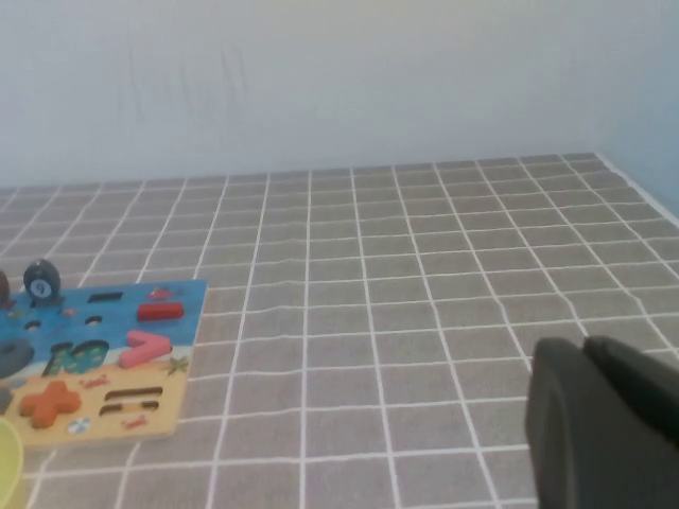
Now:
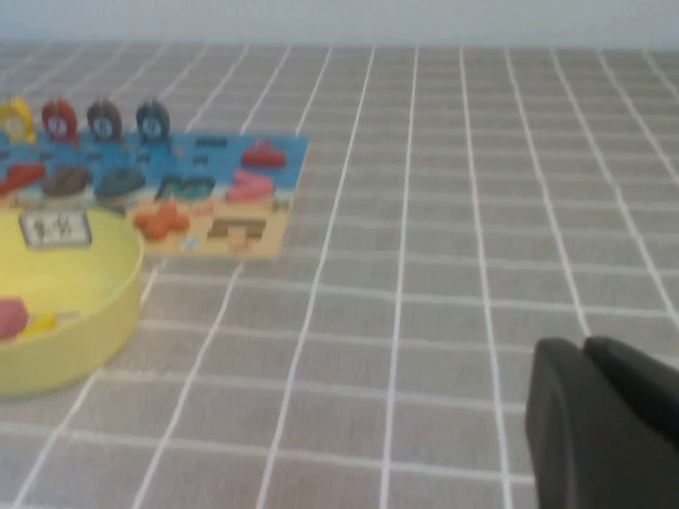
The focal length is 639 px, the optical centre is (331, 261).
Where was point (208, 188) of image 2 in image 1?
[101, 353]
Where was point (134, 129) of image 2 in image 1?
[22, 291]
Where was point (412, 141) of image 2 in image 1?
[309, 274]
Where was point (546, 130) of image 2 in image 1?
[436, 250]
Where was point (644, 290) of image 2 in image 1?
hidden
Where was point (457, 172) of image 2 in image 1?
[355, 305]
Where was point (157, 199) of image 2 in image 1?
[46, 375]
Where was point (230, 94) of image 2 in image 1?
[126, 238]
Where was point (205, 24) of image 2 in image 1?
[98, 165]
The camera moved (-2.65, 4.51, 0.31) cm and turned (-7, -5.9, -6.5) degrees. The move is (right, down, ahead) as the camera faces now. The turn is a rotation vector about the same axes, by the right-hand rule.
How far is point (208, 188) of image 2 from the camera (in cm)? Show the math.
Match in image 1: (101, 353)
Lens distortion: small
Without the rotation = (101, 353) rotated by (7, 5.9, 6.5) degrees = (170, 251)
Parallax in y = 251 - 188 = 63 px
Pixels from centre = 251 - 261 = -10 px
Depth = (focal length · move down - pixels from centre · move ahead) / parallax = (639 · 4.51 - (-10) · 0.31) / 63 = (2881.89 - (-3.1)) / 63 = 2884.99 / 63 = 45.8 cm
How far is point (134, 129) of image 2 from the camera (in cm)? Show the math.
Match in image 1: (22, 291)
Lens distortion: small
Without the rotation = (22, 291) rotated by (7, 5.9, 6.5) degrees = (101, 183)
Parallax in y = 183 - 129 = 54 px
Pixels from centre = 183 - 261 = -78 px
Depth = (focal length · move down - pixels from centre · move ahead) / parallax = (639 · 4.51 - (-78) · 0.31) / 54 = (2881.89 - (-24.18)) / 54 = 2906.07 / 54 = 53.8 cm
